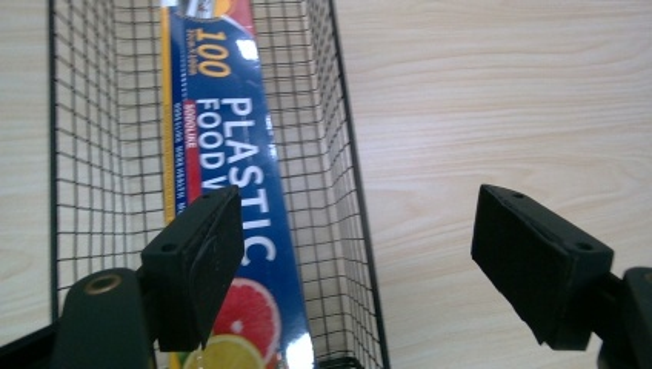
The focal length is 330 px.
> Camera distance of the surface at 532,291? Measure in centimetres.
7.4 cm
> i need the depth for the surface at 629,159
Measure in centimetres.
30.4 cm
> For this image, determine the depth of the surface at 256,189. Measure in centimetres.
14.4 cm
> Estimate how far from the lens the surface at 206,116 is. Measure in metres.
0.155 m
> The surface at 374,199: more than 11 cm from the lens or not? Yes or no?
yes
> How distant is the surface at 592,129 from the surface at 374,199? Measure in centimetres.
21.9 cm
